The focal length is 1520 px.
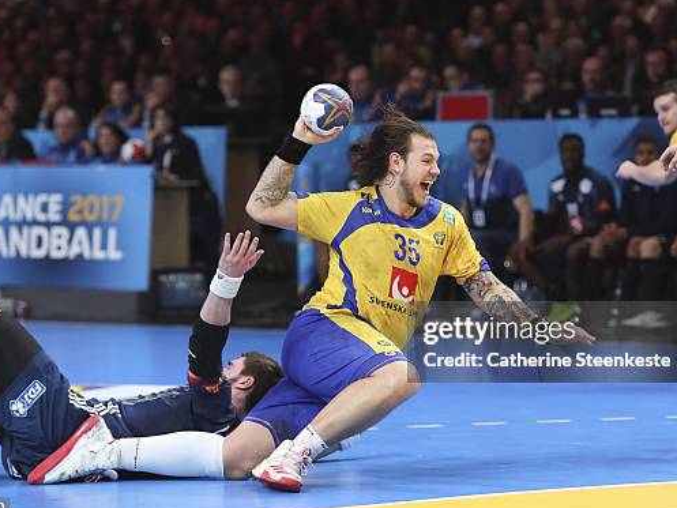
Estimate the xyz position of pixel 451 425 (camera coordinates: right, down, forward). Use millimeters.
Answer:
(612, 929, 8232)

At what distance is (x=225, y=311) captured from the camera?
630cm

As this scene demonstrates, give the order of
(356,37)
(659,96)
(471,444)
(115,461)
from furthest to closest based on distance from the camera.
(356,37) → (659,96) → (471,444) → (115,461)

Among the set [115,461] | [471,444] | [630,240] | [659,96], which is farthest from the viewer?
[630,240]

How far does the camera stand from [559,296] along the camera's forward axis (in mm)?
12595

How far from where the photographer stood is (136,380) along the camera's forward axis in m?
10.2

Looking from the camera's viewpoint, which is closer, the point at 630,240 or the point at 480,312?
the point at 480,312

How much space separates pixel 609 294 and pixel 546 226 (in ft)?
2.53

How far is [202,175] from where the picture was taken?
48.6 feet

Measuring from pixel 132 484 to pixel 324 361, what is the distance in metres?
0.95

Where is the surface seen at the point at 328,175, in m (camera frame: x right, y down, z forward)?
(-0.09, -0.71, 13.58)

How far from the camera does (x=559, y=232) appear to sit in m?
12.7

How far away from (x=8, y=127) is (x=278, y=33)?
471 centimetres

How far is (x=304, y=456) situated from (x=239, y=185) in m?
10.4

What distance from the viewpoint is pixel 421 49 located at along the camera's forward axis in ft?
54.9

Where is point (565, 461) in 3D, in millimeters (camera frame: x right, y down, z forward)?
(1032, 940, 6906)

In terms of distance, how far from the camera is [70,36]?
22.5 meters

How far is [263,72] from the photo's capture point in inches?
717

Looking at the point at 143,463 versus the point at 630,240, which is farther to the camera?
the point at 630,240

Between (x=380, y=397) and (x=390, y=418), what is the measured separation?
2377 mm

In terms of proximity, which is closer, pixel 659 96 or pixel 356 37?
pixel 659 96

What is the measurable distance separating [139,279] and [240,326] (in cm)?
106

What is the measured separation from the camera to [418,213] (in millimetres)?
6739
